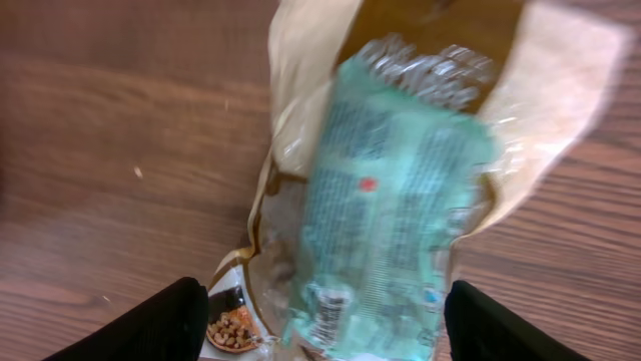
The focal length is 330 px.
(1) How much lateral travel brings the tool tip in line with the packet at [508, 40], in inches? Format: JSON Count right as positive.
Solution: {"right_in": 3}
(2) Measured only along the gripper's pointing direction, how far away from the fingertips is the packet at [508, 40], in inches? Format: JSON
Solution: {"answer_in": 4}
